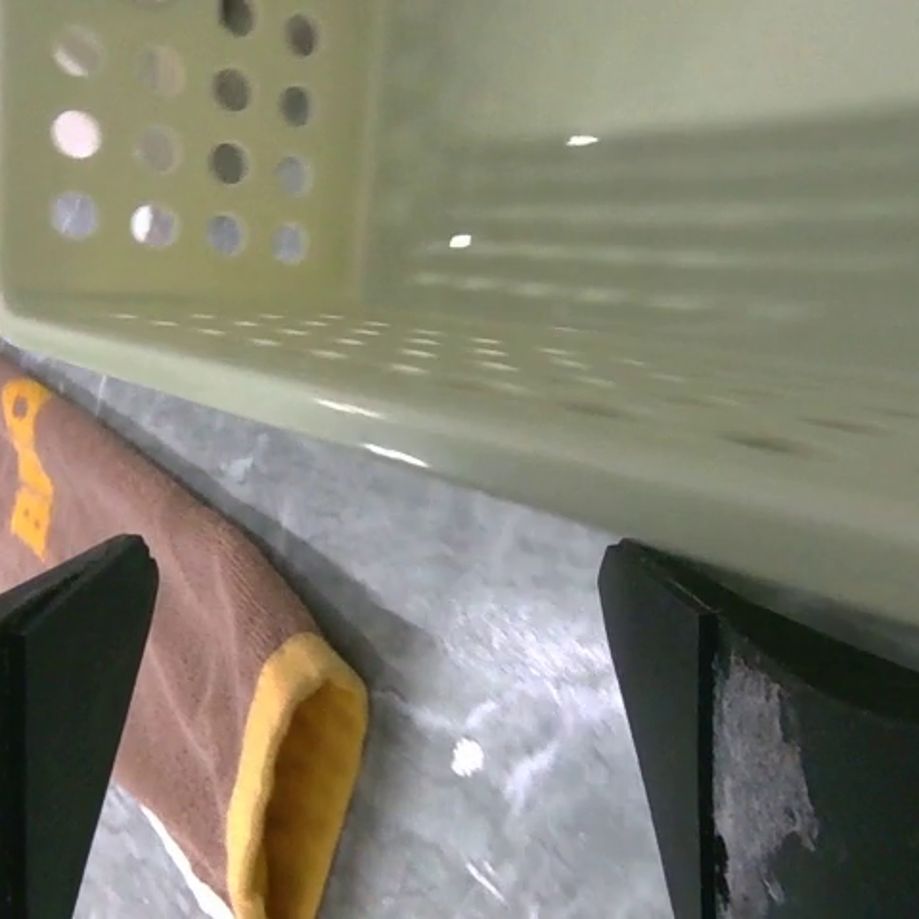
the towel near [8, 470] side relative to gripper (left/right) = left
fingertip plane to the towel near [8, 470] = 14.9 centimetres
